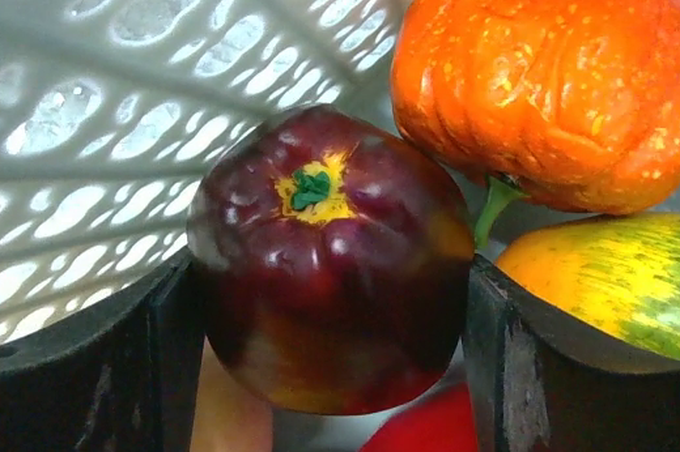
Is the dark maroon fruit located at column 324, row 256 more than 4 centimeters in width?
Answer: Yes
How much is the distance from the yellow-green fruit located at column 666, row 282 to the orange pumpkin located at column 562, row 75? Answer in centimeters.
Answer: 5.7 centimeters
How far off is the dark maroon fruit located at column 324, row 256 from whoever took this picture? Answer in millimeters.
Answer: 105 millimeters
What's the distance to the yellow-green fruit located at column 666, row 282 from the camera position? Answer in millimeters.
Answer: 122 millimeters
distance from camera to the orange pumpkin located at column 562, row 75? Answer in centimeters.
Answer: 10.9 centimeters
